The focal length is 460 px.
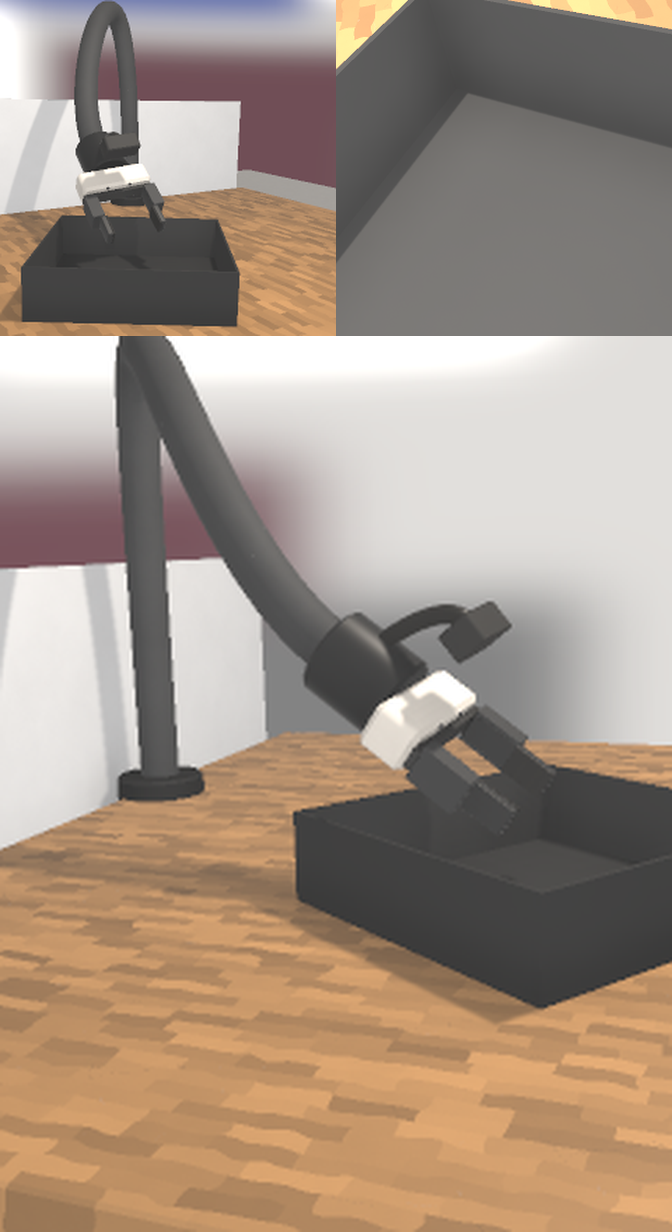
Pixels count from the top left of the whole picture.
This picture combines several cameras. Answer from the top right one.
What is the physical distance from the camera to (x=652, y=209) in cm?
19.6

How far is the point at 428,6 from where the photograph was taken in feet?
0.727

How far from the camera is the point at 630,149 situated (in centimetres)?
21.8

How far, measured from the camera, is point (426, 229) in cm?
20.9

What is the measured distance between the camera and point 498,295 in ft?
0.604

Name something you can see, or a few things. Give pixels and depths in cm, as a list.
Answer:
- bin (545, 226): 20.0 cm

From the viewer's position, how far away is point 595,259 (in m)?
0.187

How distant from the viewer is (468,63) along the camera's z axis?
24.3 centimetres
